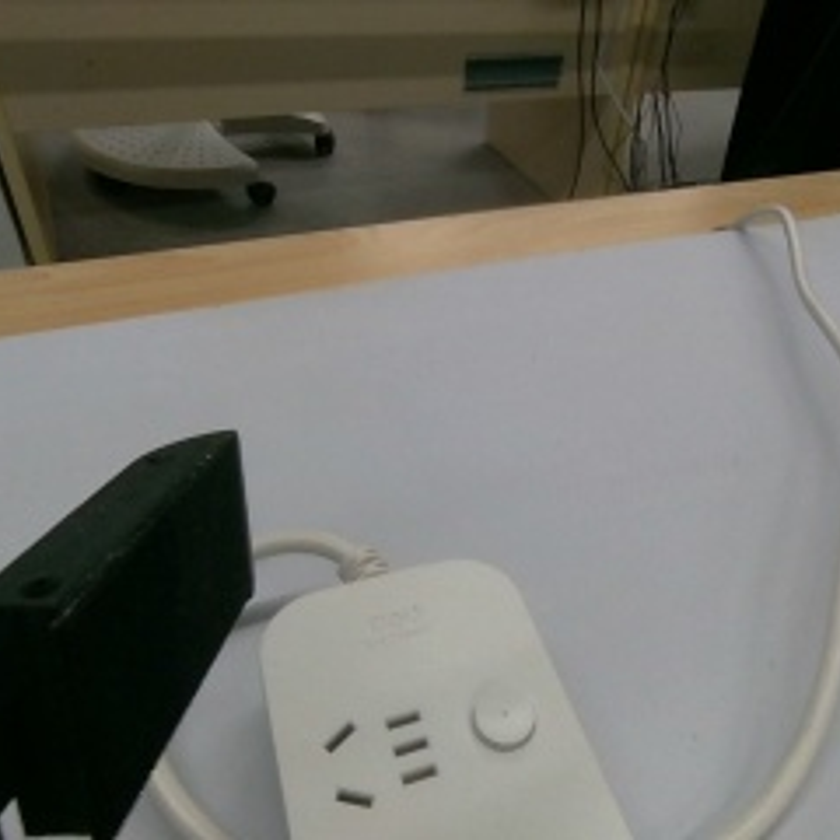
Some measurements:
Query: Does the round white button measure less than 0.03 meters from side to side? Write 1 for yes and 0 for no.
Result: 1
